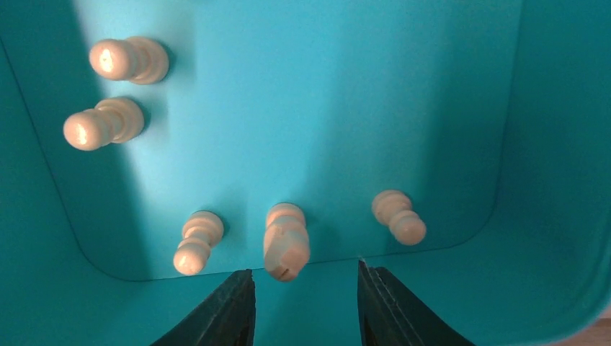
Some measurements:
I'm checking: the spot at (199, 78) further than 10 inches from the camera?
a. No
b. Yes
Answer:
a
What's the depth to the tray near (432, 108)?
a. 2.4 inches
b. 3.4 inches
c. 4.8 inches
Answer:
c
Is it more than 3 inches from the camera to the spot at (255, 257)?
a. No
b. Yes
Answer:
b
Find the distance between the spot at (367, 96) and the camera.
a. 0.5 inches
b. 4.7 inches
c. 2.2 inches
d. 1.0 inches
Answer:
b
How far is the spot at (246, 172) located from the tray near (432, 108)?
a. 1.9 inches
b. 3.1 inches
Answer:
b
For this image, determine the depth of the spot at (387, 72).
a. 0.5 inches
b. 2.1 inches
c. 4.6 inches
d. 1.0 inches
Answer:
c
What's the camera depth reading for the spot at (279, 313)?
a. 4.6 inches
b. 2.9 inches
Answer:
a
